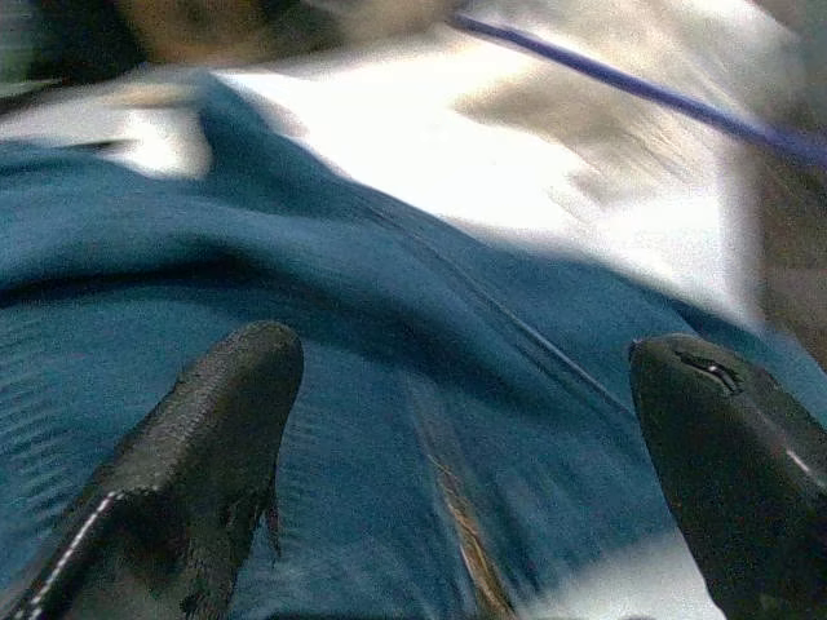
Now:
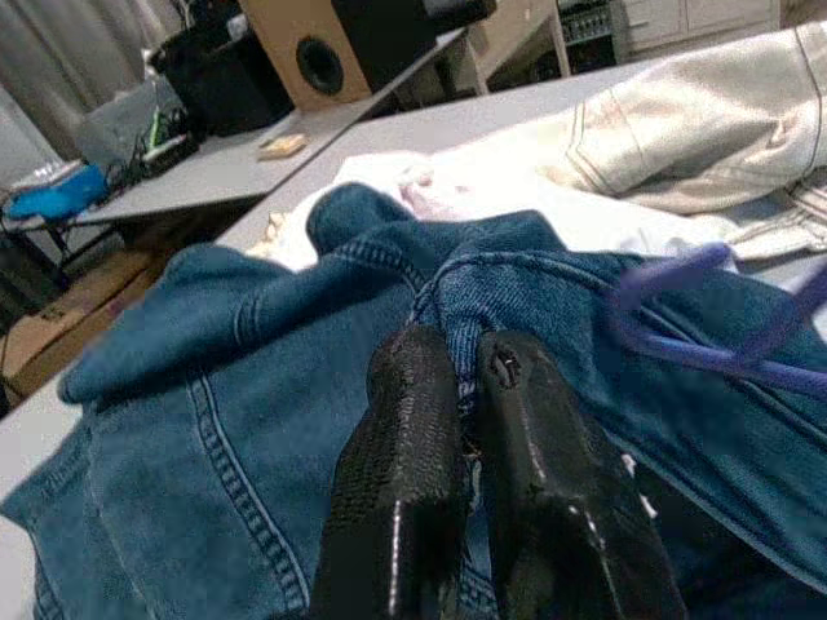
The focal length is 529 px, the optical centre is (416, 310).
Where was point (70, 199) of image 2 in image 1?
out of view
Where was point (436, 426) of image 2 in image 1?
on the gripper
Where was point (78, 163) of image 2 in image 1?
out of view
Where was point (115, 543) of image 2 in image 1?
out of view
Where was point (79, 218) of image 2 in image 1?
out of view
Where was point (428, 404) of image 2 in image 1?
on the gripper
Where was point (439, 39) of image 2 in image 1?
out of view
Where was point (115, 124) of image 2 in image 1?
out of view
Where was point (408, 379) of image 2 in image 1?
on the gripper
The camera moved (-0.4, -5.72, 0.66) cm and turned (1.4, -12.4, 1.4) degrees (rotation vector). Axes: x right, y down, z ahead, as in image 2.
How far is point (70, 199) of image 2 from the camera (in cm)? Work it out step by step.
Match in image 1: out of view, so can't triangulate
Estimated depth ≈ 113.4 cm
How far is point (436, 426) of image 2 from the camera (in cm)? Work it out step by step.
Match in image 1: it moves with the camera, so can't triangulate
Estimated depth ≈ 6.7 cm
